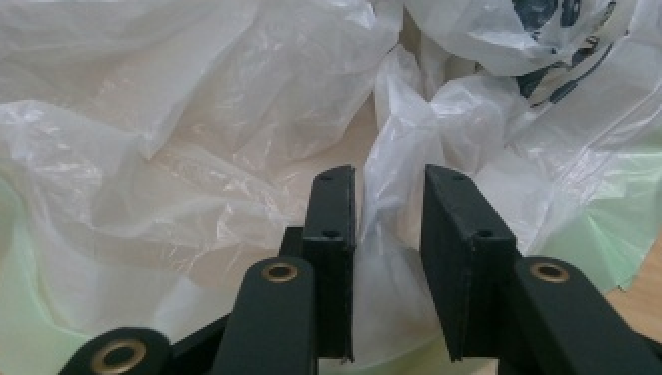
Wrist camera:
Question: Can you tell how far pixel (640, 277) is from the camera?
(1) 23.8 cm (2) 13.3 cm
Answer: 2

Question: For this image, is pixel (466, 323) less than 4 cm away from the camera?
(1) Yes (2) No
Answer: 2

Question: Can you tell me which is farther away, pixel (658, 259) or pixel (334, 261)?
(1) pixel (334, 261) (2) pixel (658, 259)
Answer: 2

